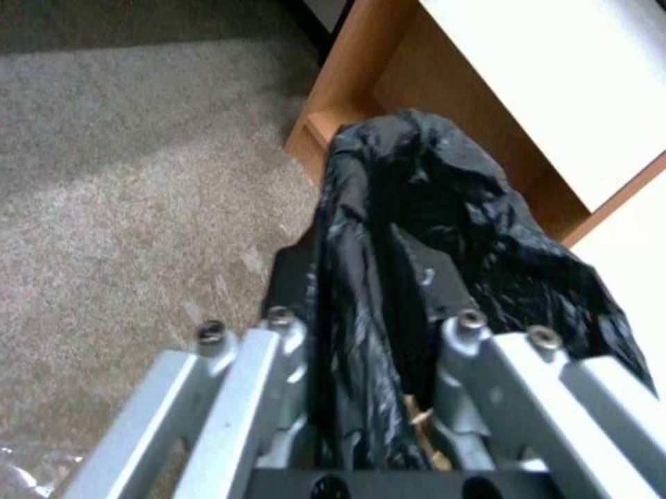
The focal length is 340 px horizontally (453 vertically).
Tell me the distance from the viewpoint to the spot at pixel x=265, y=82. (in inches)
27.1 in

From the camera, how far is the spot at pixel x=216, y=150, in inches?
20.3 in

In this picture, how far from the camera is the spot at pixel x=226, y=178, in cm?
49.9 cm

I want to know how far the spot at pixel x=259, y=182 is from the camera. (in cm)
53.7 cm

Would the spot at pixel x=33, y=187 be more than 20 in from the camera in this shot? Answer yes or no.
no

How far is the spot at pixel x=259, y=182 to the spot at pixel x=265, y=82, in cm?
23.2 cm

